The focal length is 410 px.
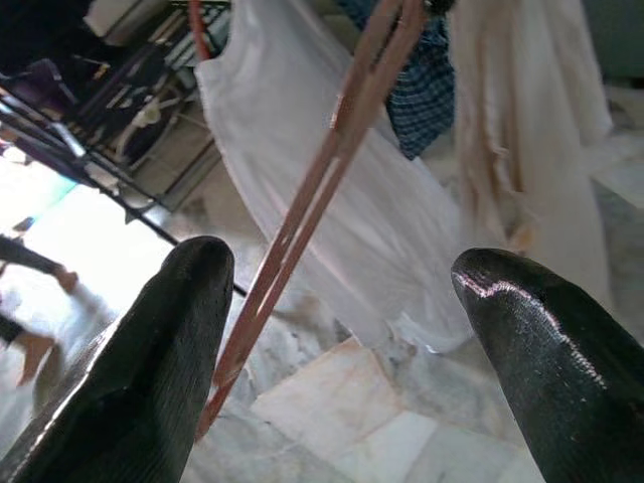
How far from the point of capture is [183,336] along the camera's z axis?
2.69 inches

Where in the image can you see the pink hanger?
(333, 151)

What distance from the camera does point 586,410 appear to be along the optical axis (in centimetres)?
6.0

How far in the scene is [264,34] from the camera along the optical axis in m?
0.420

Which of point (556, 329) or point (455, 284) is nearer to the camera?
point (556, 329)

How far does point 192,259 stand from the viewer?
84 mm

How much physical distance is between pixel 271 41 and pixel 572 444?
1.459 ft

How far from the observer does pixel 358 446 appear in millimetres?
841

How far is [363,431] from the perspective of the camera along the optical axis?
0.852 meters

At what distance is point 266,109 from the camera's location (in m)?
0.386

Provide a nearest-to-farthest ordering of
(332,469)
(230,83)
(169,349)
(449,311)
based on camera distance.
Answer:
(169,349) → (230,83) → (449,311) → (332,469)

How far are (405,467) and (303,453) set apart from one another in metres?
0.224

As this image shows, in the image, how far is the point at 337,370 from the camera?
0.943 meters

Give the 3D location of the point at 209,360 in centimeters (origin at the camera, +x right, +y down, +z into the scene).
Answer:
(-2.4, 2.5, 8.6)

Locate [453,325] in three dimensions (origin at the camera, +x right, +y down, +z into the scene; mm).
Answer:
(231, 152, 736)

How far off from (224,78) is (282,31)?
0.476ft

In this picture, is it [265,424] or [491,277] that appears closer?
[491,277]

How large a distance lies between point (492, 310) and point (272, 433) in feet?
3.165
